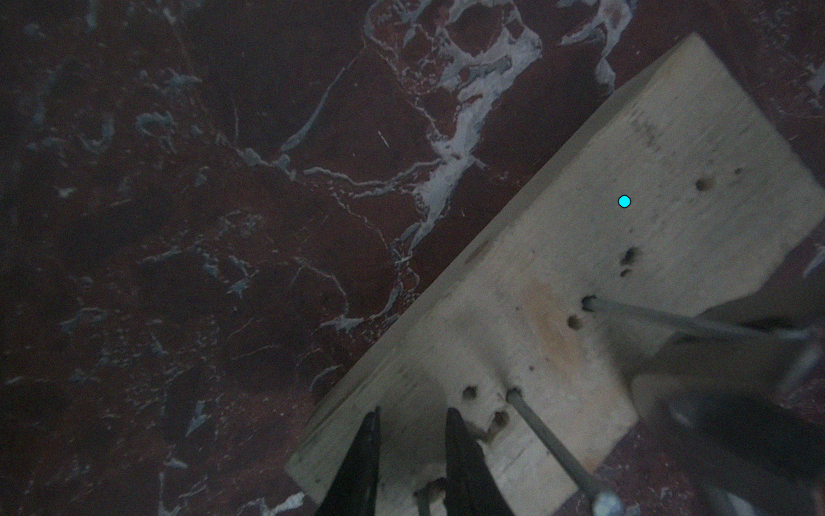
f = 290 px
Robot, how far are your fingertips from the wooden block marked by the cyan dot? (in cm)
10.1 cm
